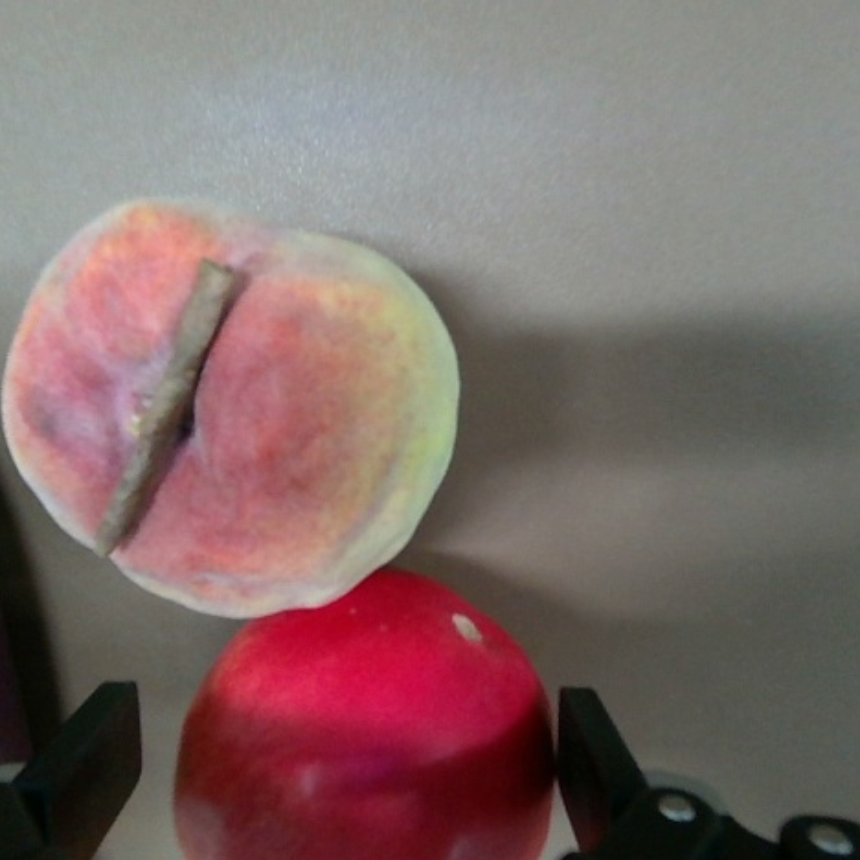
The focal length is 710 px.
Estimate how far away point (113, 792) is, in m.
0.136
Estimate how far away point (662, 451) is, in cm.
16.1
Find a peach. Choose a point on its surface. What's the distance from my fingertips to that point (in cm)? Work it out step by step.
Where the fingertips would meet: at (354, 702), depth ≈ 16.4 cm
Peach: at (232, 386), depth ≈ 11.3 cm
Forward = object depth - fingertip depth = 11.3 - 16.4 = -5.1 cm
Right of the fingertips ≈ -1.6 cm
Down from the fingertips ≈ -6.9 cm
Straight-line distance = sqrt(forward^2 + right^2 + down^2) = sqrt((-5.1)^2 + (-1.6)^2 + (-6.9)^2) = 8.7 cm
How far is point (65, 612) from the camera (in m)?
0.201
